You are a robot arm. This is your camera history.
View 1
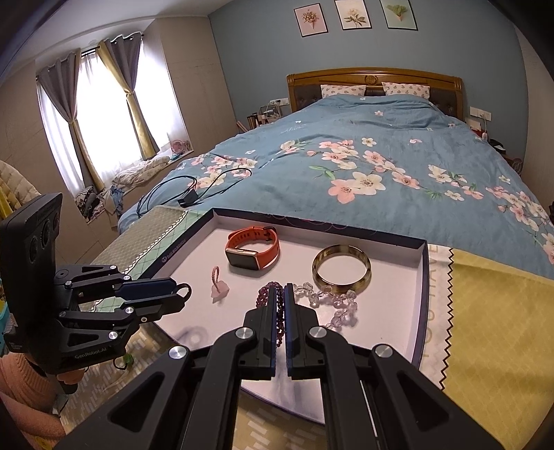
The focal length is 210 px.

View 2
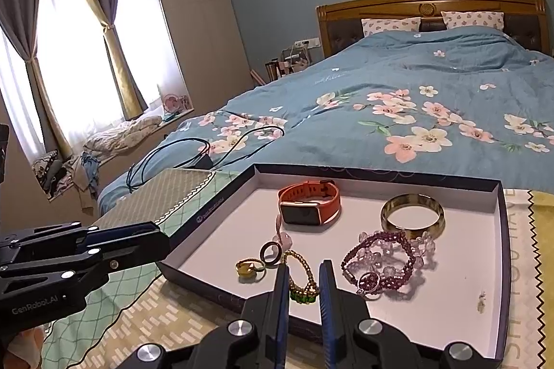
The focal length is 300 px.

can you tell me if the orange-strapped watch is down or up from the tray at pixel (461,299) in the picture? Up
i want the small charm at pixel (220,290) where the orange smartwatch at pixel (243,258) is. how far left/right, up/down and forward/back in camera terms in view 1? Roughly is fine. 24 mm right, 33 mm up, 12 mm forward
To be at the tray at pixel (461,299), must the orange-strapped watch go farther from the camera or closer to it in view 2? Closer
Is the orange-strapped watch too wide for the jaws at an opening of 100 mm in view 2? No
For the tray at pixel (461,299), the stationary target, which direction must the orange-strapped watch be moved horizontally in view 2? Right
